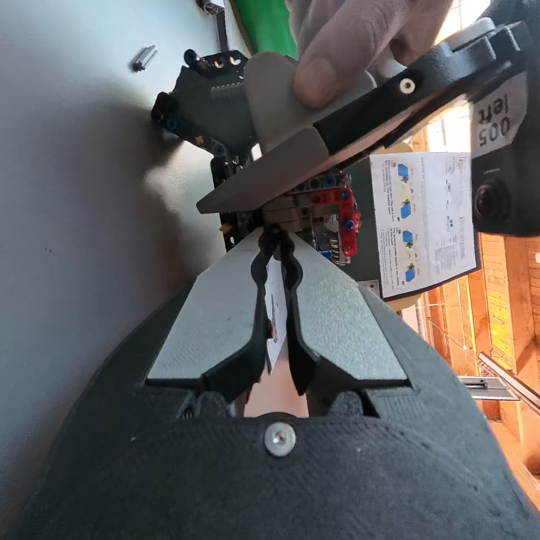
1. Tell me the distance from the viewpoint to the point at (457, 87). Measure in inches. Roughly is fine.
4
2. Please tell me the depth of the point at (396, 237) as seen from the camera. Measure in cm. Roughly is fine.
52
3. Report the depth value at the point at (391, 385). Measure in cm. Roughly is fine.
6
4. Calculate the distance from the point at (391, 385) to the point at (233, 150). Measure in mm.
122
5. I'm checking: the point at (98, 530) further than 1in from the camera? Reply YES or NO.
YES
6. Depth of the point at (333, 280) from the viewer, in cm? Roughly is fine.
10
